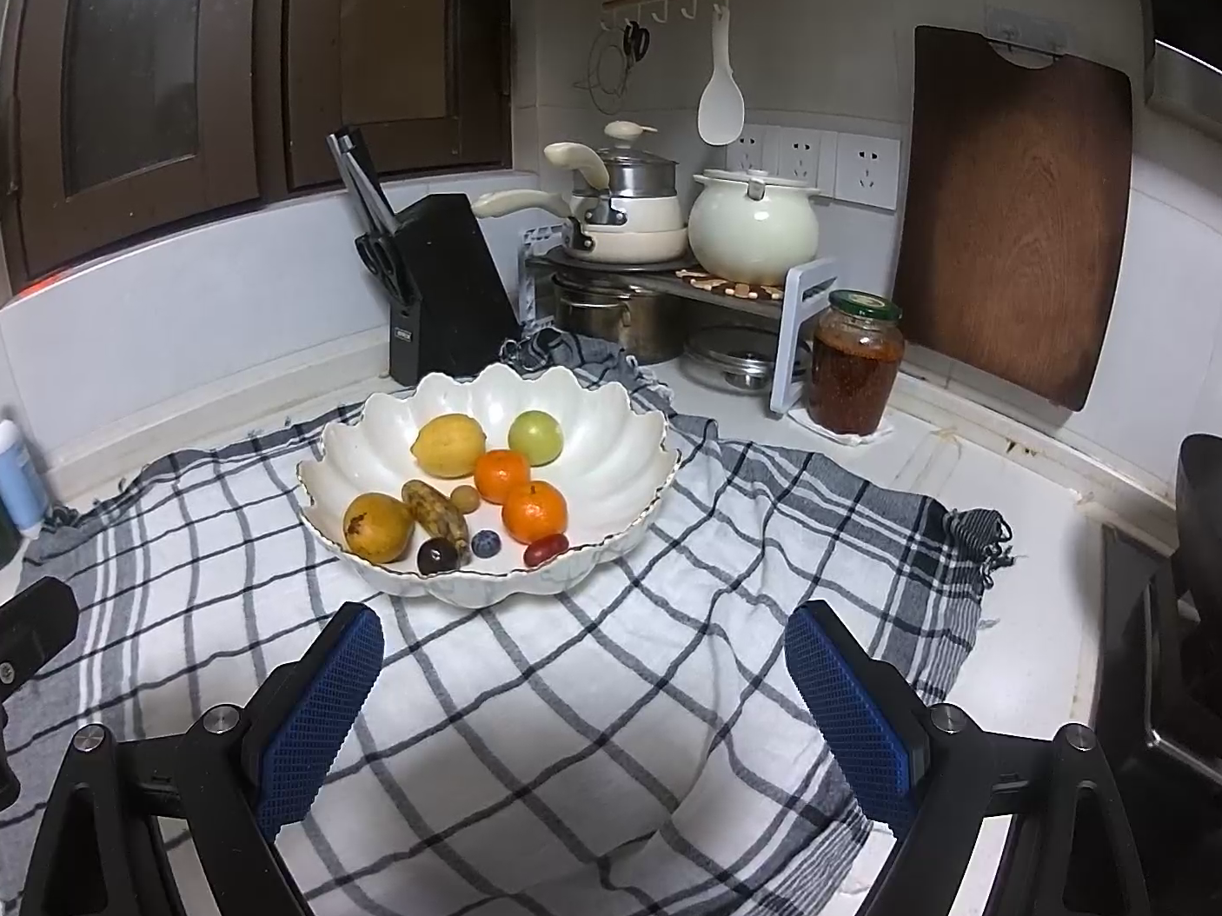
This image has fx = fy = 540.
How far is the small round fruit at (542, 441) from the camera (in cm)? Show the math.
Physical span ≈ 4.9 cm
Edge pixels: (514, 419), (559, 454)
Span in the image = √((559 - 514)² + (454 - 419)²) = 57 px
Depth = focal length × physical span / span in the image = 540 × 4.9 / 57 = 46.4 cm
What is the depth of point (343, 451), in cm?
41.9
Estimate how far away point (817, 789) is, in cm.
21.8
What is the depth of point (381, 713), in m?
0.267
